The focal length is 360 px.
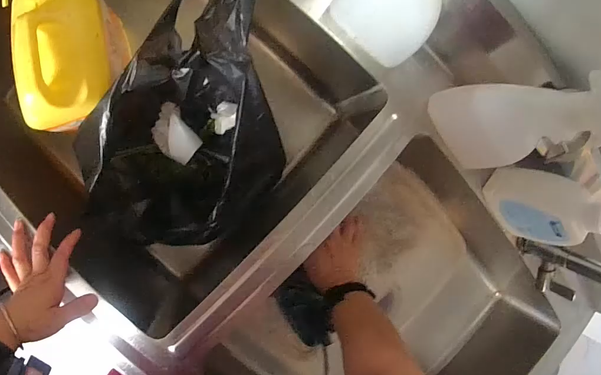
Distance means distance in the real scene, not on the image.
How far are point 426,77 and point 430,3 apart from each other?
0.15 m

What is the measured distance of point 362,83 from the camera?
1.915 ft

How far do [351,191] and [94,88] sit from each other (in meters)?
0.32

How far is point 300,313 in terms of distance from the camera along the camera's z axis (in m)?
0.61

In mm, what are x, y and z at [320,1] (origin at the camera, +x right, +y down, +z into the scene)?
(28, -212, 377)

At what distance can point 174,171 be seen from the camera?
560mm

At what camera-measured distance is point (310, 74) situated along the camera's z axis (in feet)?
1.91

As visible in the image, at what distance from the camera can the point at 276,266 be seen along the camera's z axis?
397 millimetres

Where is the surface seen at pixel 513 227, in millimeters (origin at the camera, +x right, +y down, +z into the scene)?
(275, 54, 407)

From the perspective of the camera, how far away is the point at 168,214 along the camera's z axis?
1.655 ft

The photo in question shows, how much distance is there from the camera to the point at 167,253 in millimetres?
604

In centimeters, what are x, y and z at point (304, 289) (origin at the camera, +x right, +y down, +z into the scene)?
(0.9, 17.1, 59.2)

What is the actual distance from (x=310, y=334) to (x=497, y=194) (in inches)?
15.58

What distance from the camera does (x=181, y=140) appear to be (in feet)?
1.72

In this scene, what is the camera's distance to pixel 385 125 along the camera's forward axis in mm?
410
